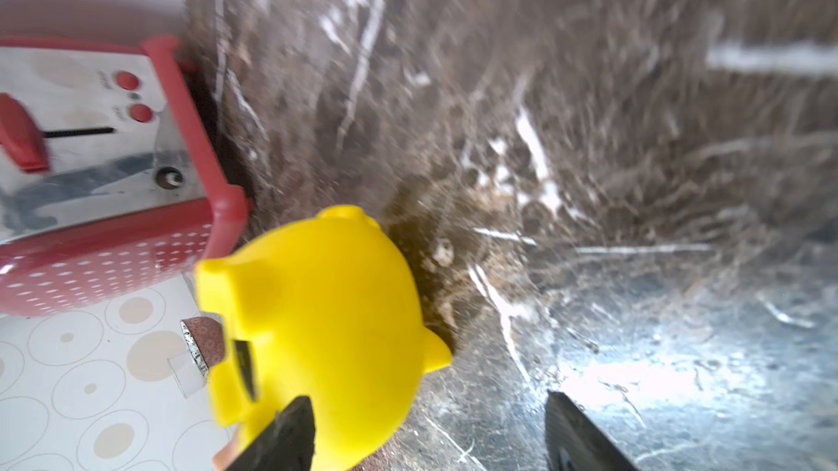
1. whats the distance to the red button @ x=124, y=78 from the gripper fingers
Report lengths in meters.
roughly 0.353 m
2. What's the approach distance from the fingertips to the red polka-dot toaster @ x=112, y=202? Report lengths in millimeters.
roughly 161 mm
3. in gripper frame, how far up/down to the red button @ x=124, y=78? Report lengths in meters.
0.079 m up
